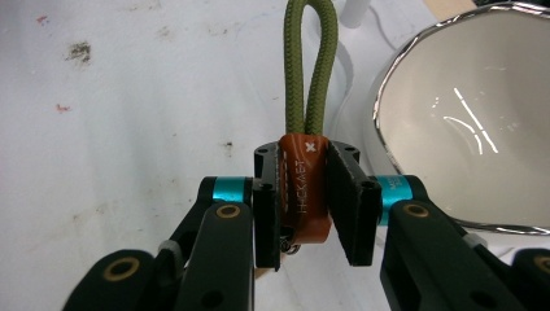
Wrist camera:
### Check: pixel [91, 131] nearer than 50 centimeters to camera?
Yes

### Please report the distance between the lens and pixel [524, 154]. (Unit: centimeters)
17.7 centimeters

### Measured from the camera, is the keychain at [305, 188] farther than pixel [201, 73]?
No

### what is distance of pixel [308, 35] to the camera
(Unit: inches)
10.6 inches

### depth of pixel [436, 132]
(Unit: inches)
8.7 inches

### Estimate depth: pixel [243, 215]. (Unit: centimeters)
6.3 centimeters

